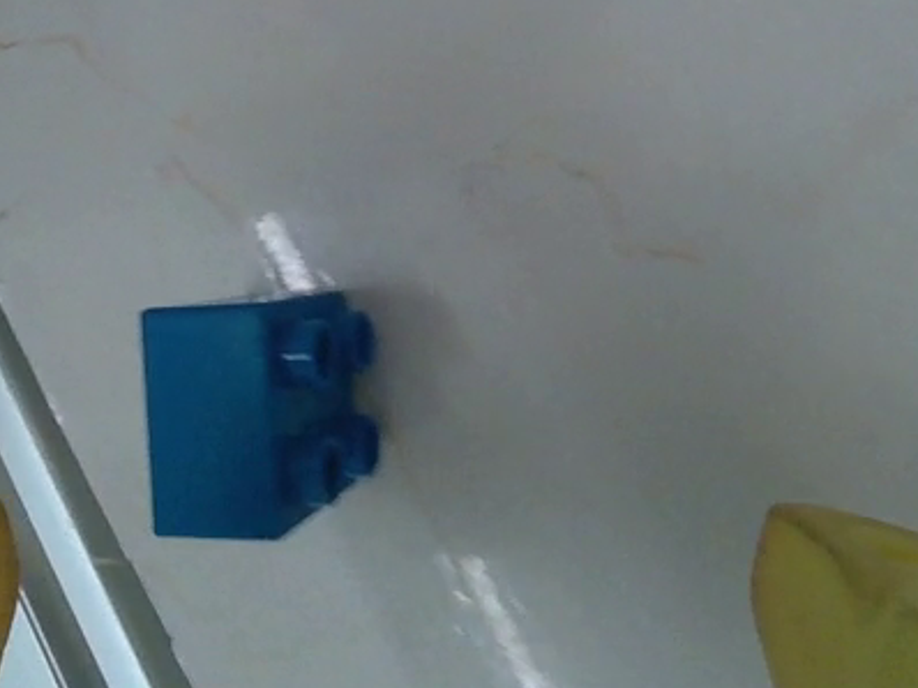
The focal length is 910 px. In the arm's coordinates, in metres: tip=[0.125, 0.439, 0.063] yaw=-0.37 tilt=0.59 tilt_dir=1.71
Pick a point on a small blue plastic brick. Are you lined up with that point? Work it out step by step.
Small blue plastic brick: pixel (257, 435)
Going straight down, the gripper lands at: (483, 450)
Offset right in the image ~ -0.024 m
Offset up in the image ~ 0.007 m
Image right, in the arm's axes = (cos(yaw), sin(yaw)) = (cos(-0.37), sin(-0.37)) = (0.932, -0.362)
Image up, in the arm's axes = (-sin(yaw), cos(yaw)) = (0.362, 0.932)
Move = offset right * image right + offset up * image up = -0.024 * (0.932, -0.362) + 0.007 * (0.362, 0.932) = (-0.020, 0.015) m
Target = tip + move = (0.125, 0.439) + (-0.020, 0.015) = (0.105, 0.454) m
Length of the move = sqrt((-0.020)**2 + 0.015**2) = 0.025 m
Lined up (within 0.02 m)? 0.025 >= 0.02, so no
